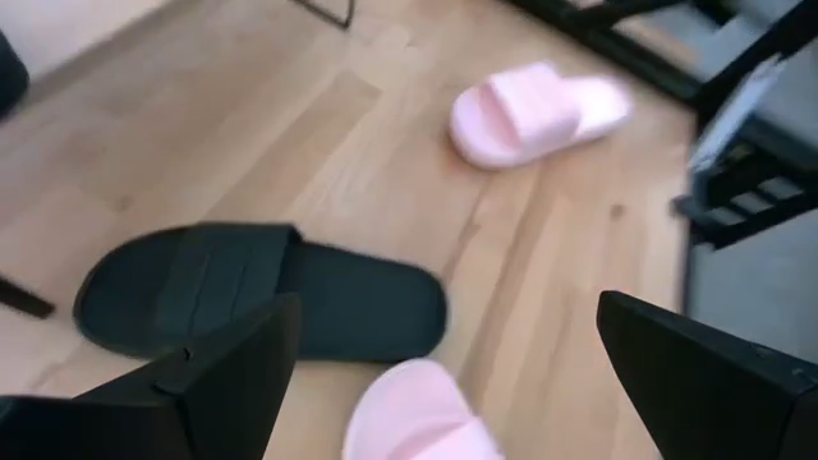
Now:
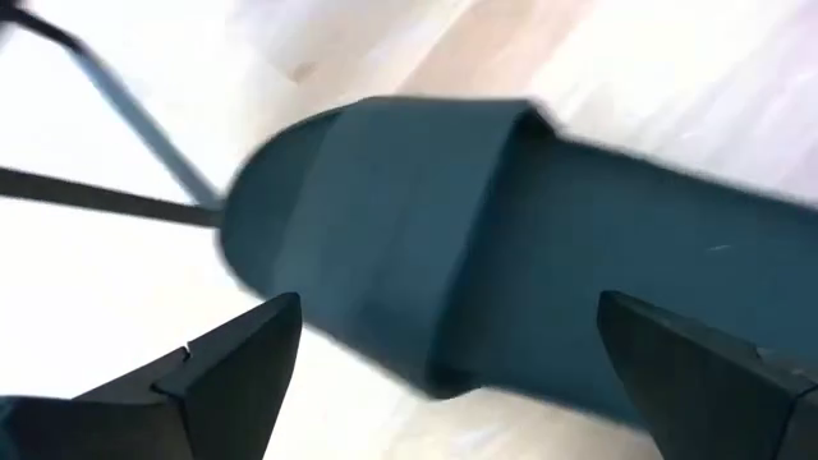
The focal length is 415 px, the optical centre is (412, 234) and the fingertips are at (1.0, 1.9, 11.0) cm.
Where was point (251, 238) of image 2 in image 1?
[111, 309]
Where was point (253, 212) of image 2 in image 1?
[114, 291]
